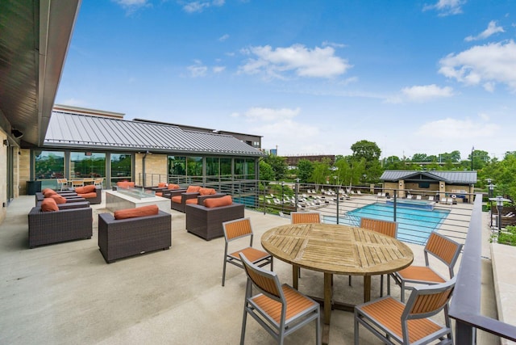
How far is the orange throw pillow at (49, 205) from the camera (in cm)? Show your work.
Opposite edges: (40, 207), (58, 208)
Actual span: about 33.3 cm
Span in pixels = sqrt((58 - 40)^2 + (208 - 207)^2) = 18 px
Focal length: about 230 px
Distance = focal length * actual span / span in pixels = 230 * 33.3 / 18 = 425.5 cm
